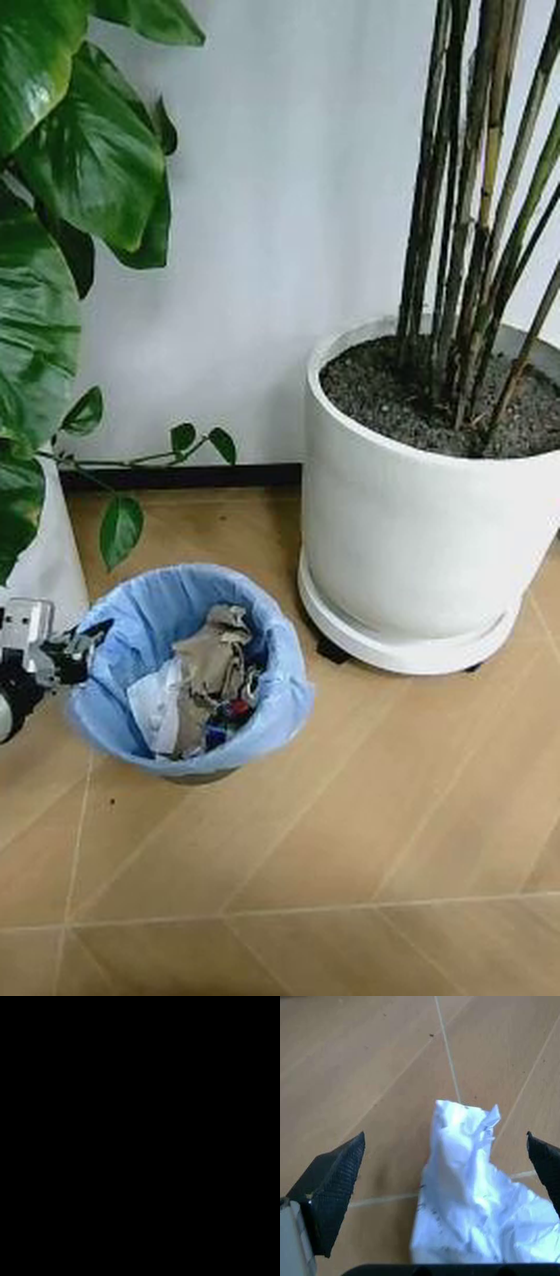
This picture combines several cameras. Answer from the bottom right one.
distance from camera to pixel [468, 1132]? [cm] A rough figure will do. 18 centimeters
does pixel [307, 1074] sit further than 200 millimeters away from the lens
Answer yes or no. yes
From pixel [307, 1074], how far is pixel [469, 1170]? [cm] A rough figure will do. 29 centimeters
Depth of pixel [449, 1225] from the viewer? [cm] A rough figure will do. 16 centimeters
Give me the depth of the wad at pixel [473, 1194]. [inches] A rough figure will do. 6 inches
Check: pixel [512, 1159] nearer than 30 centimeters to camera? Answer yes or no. yes
